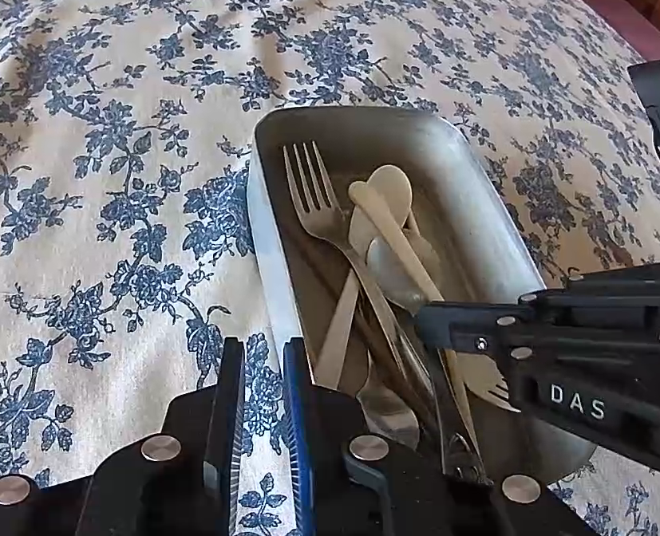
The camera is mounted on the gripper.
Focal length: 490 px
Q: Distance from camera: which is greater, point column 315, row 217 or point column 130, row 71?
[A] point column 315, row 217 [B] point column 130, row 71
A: B
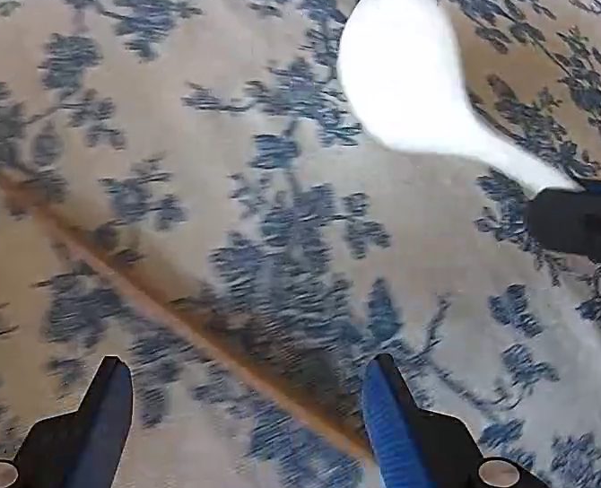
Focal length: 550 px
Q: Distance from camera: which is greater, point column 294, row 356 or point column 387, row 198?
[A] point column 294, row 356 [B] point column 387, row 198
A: B
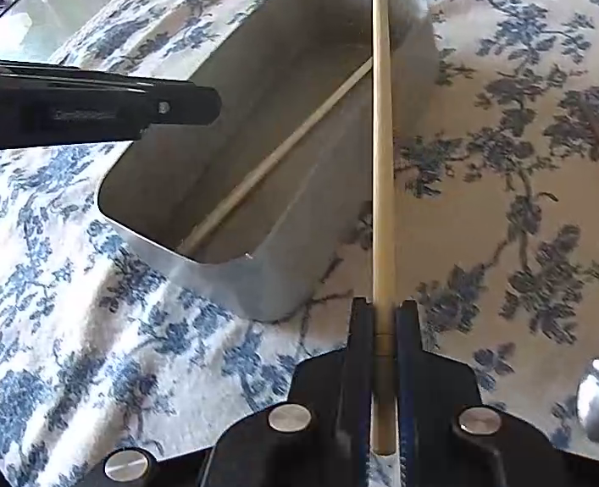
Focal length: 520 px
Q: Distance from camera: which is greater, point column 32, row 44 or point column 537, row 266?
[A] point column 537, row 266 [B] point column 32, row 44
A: B
